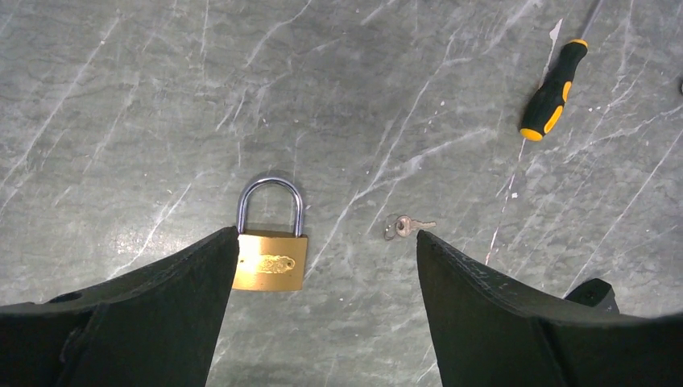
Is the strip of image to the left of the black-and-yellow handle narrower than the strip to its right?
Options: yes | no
no
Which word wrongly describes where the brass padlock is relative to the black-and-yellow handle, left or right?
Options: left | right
right
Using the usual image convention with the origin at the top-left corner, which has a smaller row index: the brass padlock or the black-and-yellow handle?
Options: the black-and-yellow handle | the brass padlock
the black-and-yellow handle
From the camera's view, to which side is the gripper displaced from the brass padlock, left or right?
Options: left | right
right
